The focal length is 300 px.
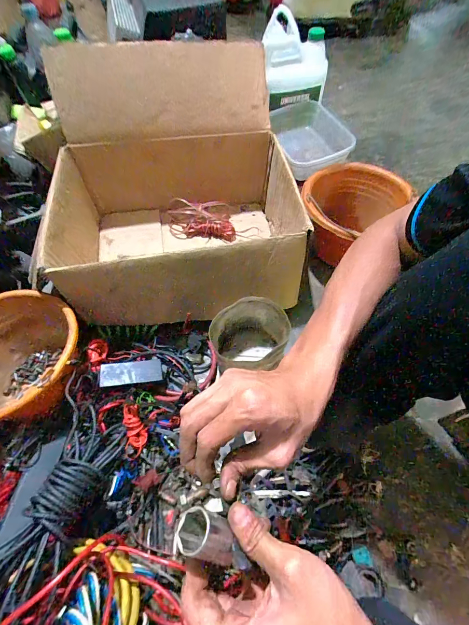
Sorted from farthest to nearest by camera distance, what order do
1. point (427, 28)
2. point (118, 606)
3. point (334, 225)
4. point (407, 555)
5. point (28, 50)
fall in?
point (427, 28), point (28, 50), point (334, 225), point (407, 555), point (118, 606)

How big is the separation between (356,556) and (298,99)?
1.000m

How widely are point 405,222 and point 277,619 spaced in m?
0.346

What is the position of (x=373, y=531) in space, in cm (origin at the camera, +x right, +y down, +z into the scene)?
(23.2, 36.7, 50.4)

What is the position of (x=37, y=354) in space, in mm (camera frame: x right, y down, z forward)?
(-437, 92, 669)

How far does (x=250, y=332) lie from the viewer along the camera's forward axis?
668mm

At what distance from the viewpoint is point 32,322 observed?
661mm

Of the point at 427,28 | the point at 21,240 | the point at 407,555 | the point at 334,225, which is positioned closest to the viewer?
the point at 407,555

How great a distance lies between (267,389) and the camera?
0.231 meters

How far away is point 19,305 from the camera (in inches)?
25.08

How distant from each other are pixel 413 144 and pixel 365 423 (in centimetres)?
102.9

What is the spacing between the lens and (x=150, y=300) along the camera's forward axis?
60.5cm

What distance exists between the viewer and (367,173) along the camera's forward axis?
2.409ft

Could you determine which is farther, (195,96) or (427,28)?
(427,28)

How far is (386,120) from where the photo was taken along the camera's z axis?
42.85 inches

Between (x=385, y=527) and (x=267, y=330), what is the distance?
1.313ft

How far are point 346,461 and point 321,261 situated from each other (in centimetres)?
42.8

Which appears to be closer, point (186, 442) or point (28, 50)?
point (186, 442)

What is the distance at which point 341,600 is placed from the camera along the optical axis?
7.29 inches

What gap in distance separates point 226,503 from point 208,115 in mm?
813

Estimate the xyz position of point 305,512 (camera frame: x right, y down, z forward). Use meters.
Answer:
(0.114, 0.321, 0.485)

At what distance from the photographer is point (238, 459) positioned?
0.772ft

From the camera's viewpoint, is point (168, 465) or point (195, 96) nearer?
point (168, 465)
